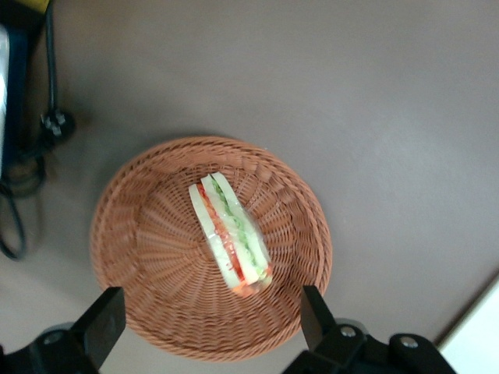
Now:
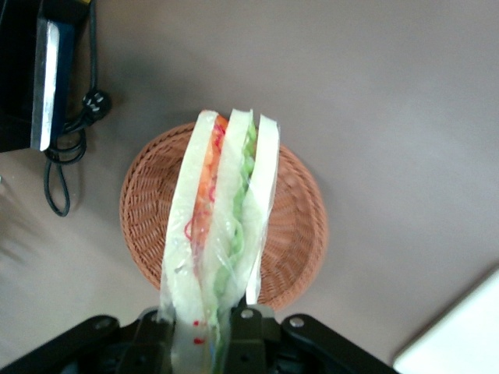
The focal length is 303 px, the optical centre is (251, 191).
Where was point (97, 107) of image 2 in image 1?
[59, 131]
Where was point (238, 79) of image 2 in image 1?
[222, 91]
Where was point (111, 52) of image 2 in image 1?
[73, 67]
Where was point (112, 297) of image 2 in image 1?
hidden
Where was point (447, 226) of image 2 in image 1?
[449, 233]
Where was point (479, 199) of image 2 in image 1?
[477, 203]
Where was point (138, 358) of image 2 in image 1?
on the gripper
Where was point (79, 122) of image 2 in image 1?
[37, 149]
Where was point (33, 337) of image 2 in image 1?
out of view
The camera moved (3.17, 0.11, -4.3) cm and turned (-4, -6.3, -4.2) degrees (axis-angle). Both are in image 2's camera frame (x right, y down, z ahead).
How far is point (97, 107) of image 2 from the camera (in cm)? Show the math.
In image 1: (59, 131)
Lens distortion: small
With the camera's turn undone = (59, 131) rotated by (4, 6.3, 4.2) degrees = (105, 101)
Disparity in x = 105 − 97 = 8 px, too small to triangulate
Depth by eye ≈ 43.0 cm
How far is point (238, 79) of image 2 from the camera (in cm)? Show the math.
In image 1: (222, 91)
Lens distortion: small
With the camera's turn undone = (222, 91) rotated by (4, 6.3, 4.2) degrees = (263, 67)
Disparity in x = 263 − 238 = 25 px
Pixels from centre = 263 − 251 = 12 px
Depth = (focal length × move right − pixels from centre × move ahead) ÷ disparity = (303 × 3.17 − 12 × (-4.3)) ÷ 25 = (960.51 − (-51.6)) ÷ 25 = 1012.11 ÷ 25 = 40.5 cm
